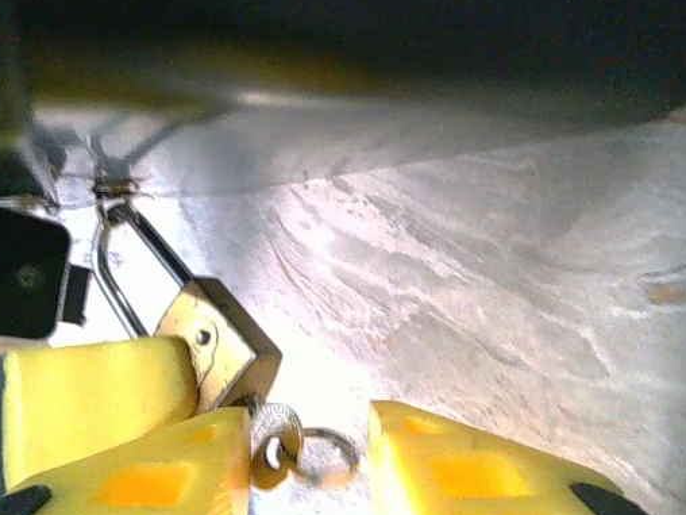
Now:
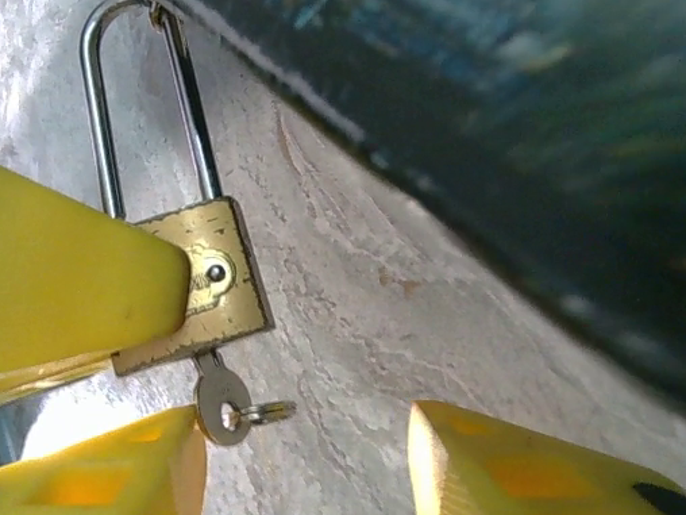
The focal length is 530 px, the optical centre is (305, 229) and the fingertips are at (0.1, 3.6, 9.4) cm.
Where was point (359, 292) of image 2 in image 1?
[366, 367]
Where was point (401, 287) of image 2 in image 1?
[385, 345]
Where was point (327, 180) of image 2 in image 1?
[316, 284]
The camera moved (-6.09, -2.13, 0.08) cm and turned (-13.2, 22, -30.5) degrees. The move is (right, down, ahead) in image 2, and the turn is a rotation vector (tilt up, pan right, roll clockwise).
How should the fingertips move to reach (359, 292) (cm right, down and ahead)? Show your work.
Match in image 1: (366, 367)
Lens distortion: small
Corrected for the turn = (366, 367) rotated by (13.2, -22, 30.5) degrees = (120, 207)
Parallax in x = 120 - 359 = -239 px
Pixels from centre = 120 - 305 = -185 px
Depth = (focal length * move right - pixels from centre * move ahead) / parallax = (530 * (-6.09) - (-185) * 0.08) / (-239) = (-3227.7 - (-14.8)) / (-239) = -3212.9 / (-239) = 13.4 cm
Right of the camera = (x - centre x) * depth / focal length = (359 - 305) * 13.4 / 530 = 1.4 cm
Down from the camera = (y - centre y) * depth / focal length = (292 - 229) * 13.4 / 530 = 1.6 cm
From the fingertips = (right, down, depth) - fingertips = (1.4, 1.6, 13.4) - (0.1, 3.6, 9.4) = (1.3, -2.0, 4.0) cm
Would closing now pinch that exact spot? no
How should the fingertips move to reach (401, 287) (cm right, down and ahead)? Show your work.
Match in image 1: (385, 345)
Lens distortion: small
Corrected for the turn = (385, 345) rotated by (13.2, -22, 30.5) degrees = (149, 197)
Parallax in x = 149 - 401 = -252 px
Pixels from centre = 149 - 305 = -156 px
Depth = (focal length * move right - pixels from centre * move ahead) / parallax = (530 * (-6.09) - (-156) * 0.08) / (-252) = (-3227.7 - (-12.48)) / (-252) = -3215.22 / (-252) = 12.8 cm
Right of the camera = (x - centre x) * depth / focal length = (401 - 305) * 12.8 / 530 = 2.3 cm
Down from the camera = (y - centre y) * depth / focal length = (287 - 229) * 12.8 / 530 = 1.4 cm
From the fingertips = (right, down, depth) - fingertips = (2.3, 1.4, 12.8) - (0.1, 3.6, 9.4) = (2.2, -2.2, 3.4) cm
Would closing now pinch that exact spot? no
